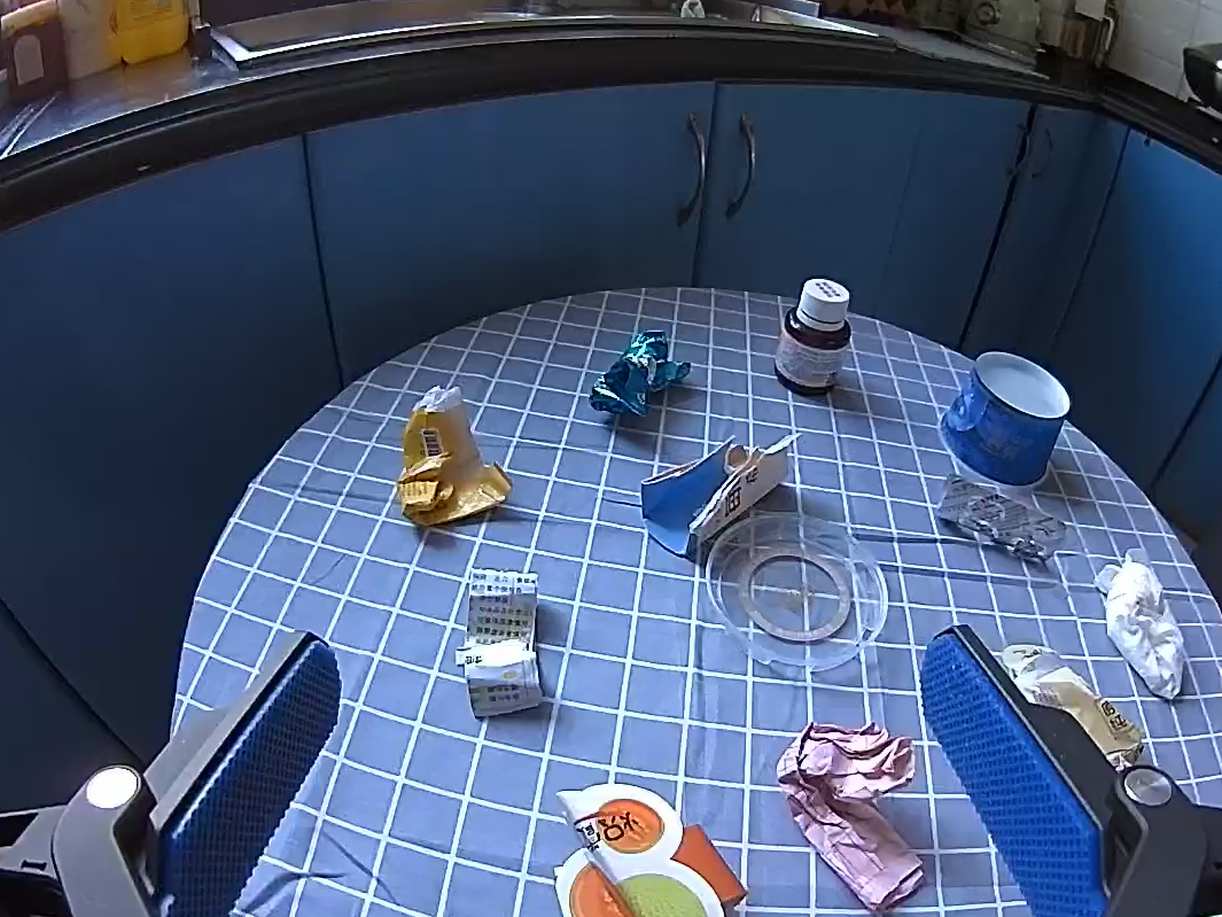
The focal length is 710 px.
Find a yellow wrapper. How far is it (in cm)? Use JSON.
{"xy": [443, 473], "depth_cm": 36.0}
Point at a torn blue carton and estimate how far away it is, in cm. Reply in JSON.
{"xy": [718, 490], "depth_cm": 36.0}
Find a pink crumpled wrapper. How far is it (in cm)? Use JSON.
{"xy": [849, 801], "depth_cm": 24.5}
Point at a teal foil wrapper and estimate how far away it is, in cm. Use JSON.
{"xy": [635, 373], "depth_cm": 40.8}
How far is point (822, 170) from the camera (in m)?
0.745
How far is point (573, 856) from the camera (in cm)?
22.2
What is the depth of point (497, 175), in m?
0.525
